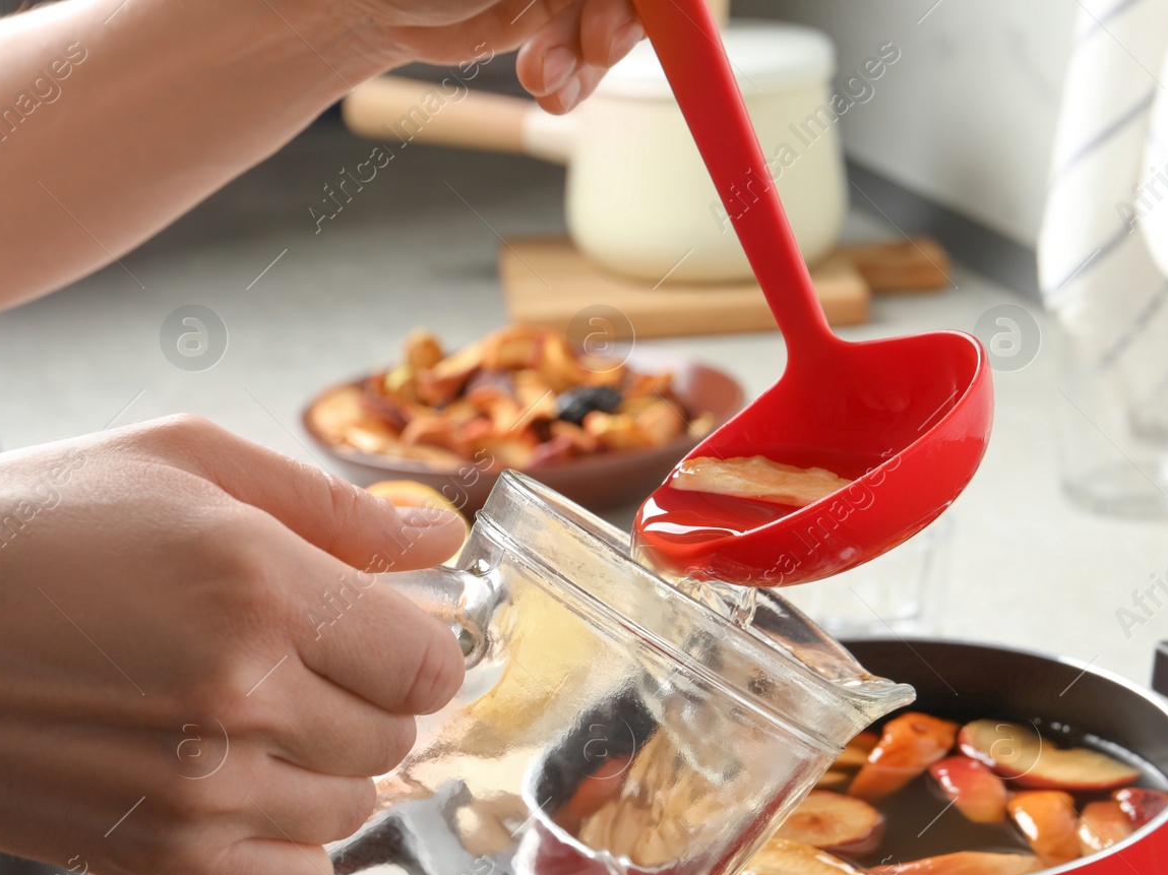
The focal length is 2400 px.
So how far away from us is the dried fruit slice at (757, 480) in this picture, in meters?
0.720 m.
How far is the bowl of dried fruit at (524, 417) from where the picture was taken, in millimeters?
1140 mm.
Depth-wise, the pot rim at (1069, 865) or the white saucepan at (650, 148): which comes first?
The pot rim.
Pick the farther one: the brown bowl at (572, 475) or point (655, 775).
The brown bowl at (572, 475).
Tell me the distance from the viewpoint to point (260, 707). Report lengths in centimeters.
58.9 cm.
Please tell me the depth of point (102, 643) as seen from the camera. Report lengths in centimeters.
58.3 cm.
